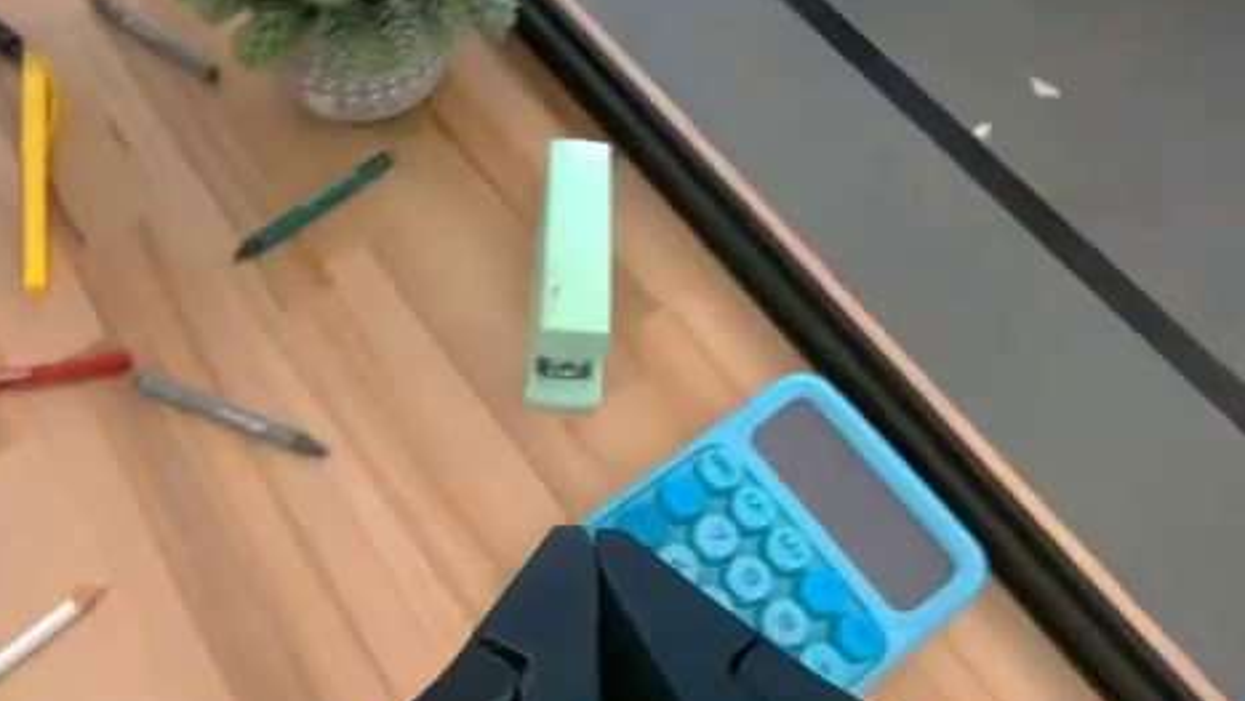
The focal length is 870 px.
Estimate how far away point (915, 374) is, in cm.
38.1
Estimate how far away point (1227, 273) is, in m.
1.446
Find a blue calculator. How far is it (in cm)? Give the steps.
Location: (785, 513)
Edges: (698, 441), (900, 658)
Size in pixels = sqrt((900 - 698)^2 + (658 - 441)^2) = 296 px
Physical size ≈ 10.9 cm
Distance = focal length * physical size / size in pixels = 870 * 10.9 / 296 = 32.0 cm
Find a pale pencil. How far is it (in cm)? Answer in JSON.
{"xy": [86, 595], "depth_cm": 33.1}
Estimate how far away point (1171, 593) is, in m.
1.217
